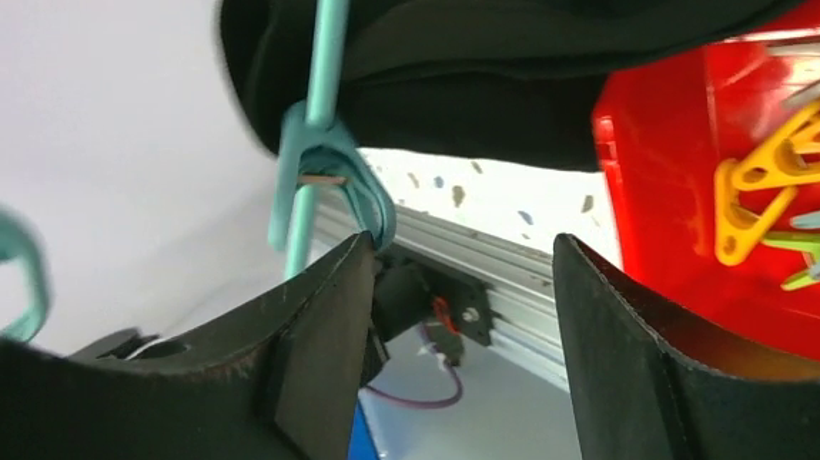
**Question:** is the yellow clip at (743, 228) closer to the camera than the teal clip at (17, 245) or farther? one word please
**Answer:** Farther.

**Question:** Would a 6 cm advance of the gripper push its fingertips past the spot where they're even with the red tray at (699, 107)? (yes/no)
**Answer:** No.

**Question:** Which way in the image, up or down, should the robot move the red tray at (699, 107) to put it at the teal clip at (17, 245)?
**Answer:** Down.

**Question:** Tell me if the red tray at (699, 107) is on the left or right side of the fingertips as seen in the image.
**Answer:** Right.

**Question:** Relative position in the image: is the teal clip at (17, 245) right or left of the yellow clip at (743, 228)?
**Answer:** Left.

